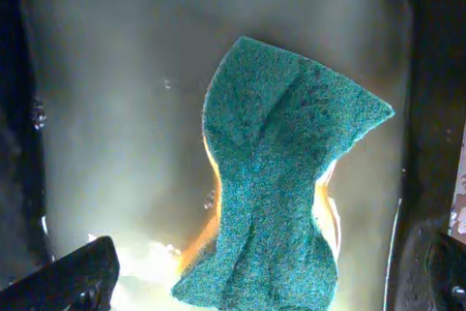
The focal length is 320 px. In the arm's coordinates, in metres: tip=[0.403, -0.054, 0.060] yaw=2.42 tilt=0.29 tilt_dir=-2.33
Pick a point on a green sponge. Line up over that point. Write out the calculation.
Green sponge: pixel (274, 179)
Where the gripper would land: (271, 209)
Offset right in the picture ≈ 0.001 m
Offset up in the picture ≈ 0.013 m
Picture right, in the arm's axes = (cos(yaw), sin(yaw)) = (cos(2.42), sin(2.42)) = (-0.751, 0.661)
Picture up, in the arm's axes = (-sin(yaw), cos(yaw)) = (-0.661, -0.751)
Move = offset right × picture right + offset up × picture up = 0.001 × (-0.751, 0.661) + 0.013 × (-0.661, -0.751) = (-0.009, -0.009) m
Goal = tip + move = (0.403, -0.054) + (-0.009, -0.009) = (0.394, -0.063) m
Distance to move = √((-0.009)² + (-0.009)²) = 0.013 m
Lined up before the move (within 0.02 m)? 0.013 < 0.02, so yes
